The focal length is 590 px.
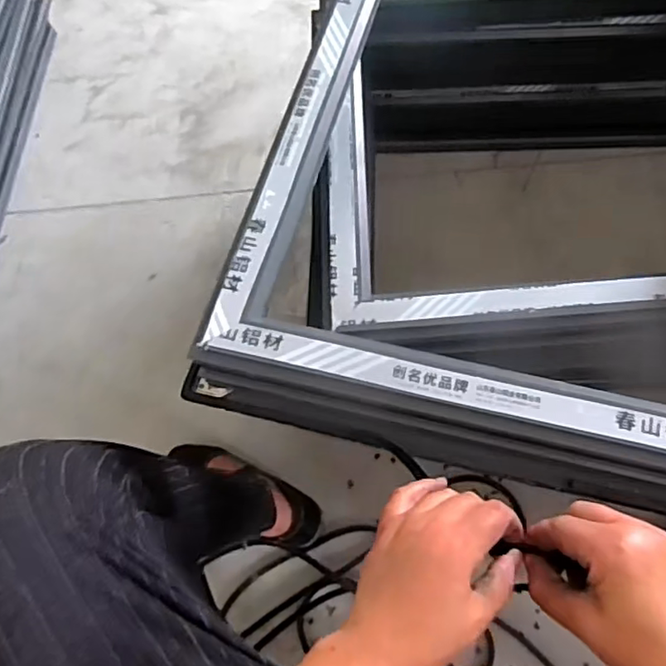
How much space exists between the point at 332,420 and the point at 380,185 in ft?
2.025

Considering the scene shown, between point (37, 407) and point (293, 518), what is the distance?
0.488m

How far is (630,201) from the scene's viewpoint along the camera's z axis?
39.64 inches

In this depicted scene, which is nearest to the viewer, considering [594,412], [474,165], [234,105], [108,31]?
[594,412]

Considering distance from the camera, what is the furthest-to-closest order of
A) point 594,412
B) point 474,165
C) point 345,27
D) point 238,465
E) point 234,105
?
point 234,105
point 474,165
point 238,465
point 345,27
point 594,412

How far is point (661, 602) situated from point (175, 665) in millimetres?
311

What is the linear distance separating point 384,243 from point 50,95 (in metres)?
0.770

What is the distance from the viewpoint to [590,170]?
1.031 m

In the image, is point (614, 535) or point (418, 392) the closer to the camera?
point (614, 535)

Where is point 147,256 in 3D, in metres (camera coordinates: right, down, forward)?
(-0.321, -0.144, 1.120)

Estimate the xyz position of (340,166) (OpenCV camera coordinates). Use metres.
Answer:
(0.013, -0.184, 0.644)

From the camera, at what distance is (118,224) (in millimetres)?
1142

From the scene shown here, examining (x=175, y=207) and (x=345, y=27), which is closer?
(x=345, y=27)

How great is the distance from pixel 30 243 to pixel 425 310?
860mm

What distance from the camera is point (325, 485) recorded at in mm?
950

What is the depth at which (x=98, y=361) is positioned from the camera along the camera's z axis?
105.2 centimetres

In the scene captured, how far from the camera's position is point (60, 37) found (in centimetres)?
133.1

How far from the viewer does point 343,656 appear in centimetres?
34.9

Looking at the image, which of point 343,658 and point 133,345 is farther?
point 133,345

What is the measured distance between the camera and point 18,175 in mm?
1209

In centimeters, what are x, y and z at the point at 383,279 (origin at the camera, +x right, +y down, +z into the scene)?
(10.0, -10.0, 106.7)

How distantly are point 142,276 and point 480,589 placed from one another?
2.927ft

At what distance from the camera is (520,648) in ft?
2.632
